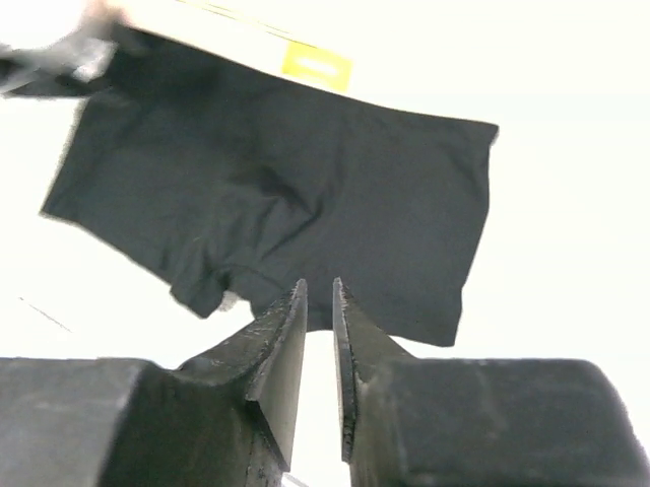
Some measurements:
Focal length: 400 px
Query: How much more forward travel do the fingers need to be level with the black cloth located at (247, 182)? Round it. Don't use digits.
Result: sixteen centimetres
Query: how much left or right till im lined up with the black cloth
Round it. Don't use digits.
Result: left by six centimetres
